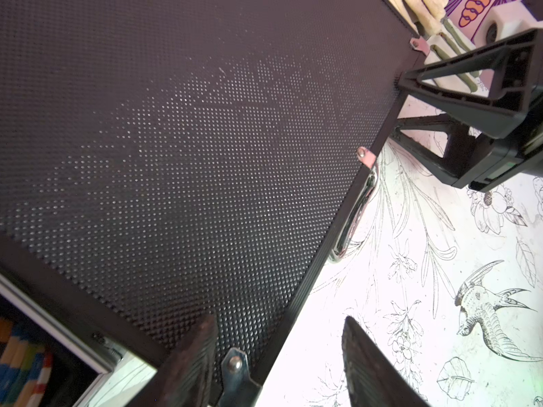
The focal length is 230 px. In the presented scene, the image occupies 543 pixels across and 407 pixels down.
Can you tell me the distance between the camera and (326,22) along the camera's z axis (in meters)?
0.178

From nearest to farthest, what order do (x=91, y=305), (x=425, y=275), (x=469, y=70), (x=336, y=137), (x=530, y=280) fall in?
(x=91, y=305)
(x=336, y=137)
(x=469, y=70)
(x=425, y=275)
(x=530, y=280)

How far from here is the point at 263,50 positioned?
0.150 metres

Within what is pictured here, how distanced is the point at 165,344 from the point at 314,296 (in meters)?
0.118

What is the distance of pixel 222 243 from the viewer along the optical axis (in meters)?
0.114

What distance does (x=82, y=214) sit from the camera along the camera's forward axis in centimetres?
9.8

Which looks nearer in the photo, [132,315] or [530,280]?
[132,315]

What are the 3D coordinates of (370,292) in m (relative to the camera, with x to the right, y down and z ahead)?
(0.089, 0.074, 0.201)

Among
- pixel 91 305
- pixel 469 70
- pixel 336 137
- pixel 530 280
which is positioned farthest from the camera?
pixel 530 280

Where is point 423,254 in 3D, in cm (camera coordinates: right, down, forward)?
(15.8, 5.0, 23.2)

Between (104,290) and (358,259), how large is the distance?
183mm

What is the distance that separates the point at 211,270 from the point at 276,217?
41 millimetres

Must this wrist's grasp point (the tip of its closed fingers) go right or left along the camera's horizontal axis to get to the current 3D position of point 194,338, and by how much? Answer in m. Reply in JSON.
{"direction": "left", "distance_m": 0.030}

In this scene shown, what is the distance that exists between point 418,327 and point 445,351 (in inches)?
1.52

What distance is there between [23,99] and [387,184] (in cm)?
26.5

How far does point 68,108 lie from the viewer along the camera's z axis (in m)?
0.105

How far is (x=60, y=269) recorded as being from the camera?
9.3cm

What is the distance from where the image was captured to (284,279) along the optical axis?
0.389 ft

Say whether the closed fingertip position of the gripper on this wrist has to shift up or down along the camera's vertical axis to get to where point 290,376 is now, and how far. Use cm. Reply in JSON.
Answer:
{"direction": "down", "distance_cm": 6.7}

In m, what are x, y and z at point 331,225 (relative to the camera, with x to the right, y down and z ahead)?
(0.035, 0.012, 0.134)

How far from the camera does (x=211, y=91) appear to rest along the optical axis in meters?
0.131

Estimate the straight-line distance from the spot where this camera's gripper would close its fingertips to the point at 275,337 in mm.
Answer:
19

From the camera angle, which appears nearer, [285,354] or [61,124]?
[61,124]

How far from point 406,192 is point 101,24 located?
27.4 cm

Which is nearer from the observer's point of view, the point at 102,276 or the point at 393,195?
the point at 102,276

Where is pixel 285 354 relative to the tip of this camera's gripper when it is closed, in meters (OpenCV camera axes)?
(0.007, 0.054, 0.071)

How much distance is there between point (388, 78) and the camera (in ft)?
0.603
